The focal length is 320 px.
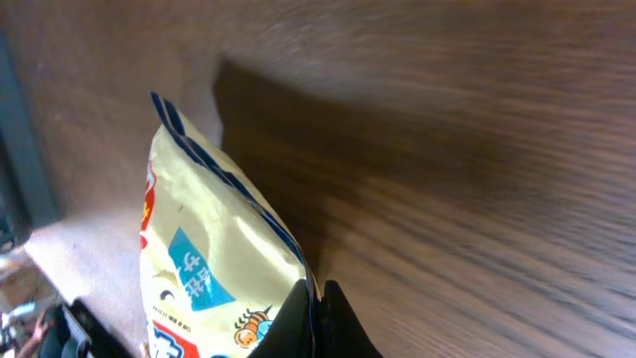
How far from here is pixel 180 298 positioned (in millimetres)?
111

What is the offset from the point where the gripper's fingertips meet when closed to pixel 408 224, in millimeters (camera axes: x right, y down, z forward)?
(32, -19, 16)

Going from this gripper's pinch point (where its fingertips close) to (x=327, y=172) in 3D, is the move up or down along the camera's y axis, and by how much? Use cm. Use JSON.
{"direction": "up", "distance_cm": 3.7}

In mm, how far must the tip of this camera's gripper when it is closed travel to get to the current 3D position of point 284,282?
10

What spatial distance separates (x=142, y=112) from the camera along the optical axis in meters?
0.201

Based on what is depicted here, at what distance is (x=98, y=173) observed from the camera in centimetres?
27.7

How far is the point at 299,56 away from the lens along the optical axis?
0.389ft

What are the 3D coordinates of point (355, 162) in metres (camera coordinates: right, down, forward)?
(0.015, -0.006, 0.117)

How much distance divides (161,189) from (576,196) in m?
0.130

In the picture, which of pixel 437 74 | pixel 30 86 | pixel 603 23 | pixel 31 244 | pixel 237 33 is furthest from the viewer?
pixel 31 244

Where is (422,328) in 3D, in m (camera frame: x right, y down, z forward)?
(0.040, 0.056, 0.120)

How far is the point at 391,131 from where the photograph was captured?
0.105 meters

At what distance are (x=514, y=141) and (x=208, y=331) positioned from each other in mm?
109

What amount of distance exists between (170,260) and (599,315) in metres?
0.129

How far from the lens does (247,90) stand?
140 millimetres

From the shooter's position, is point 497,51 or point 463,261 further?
point 463,261

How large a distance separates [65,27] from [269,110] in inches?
8.20

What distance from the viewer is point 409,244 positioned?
113 millimetres

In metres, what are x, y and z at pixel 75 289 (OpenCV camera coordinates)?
(-0.357, 0.166, 0.475)

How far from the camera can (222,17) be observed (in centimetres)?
13.7

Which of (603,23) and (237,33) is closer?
(603,23)

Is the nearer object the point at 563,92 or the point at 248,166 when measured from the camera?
the point at 563,92

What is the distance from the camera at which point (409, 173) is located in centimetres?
10.5

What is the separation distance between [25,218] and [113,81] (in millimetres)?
295

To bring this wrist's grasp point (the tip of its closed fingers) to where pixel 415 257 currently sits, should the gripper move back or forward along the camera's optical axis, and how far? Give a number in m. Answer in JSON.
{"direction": "forward", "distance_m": 0.018}

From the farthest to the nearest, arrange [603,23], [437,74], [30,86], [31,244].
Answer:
[31,244] > [30,86] > [437,74] > [603,23]

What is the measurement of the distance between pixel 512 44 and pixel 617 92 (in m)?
0.025
